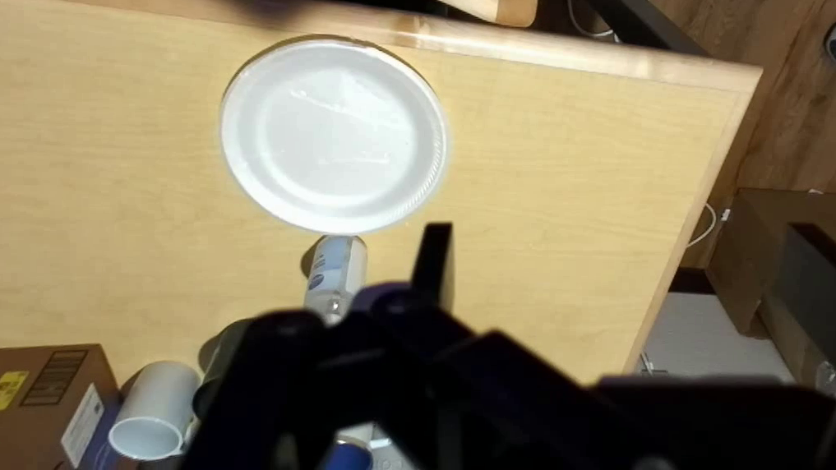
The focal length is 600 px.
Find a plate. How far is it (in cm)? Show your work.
Location: (333, 134)
Edge pixels: (222, 104), (445, 167)
Size in pixels = sqrt((445 - 222)**2 + (167 - 104)**2) = 232 px
True size ~ 22.3 cm
Depth = focal length * true size / size in pixels = 600 * 22.3 / 232 = 57.7 cm
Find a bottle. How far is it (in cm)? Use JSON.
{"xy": [335, 274], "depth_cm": 61.6}
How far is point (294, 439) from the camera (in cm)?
8.8
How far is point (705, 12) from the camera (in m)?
1.449
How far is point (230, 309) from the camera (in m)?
0.712
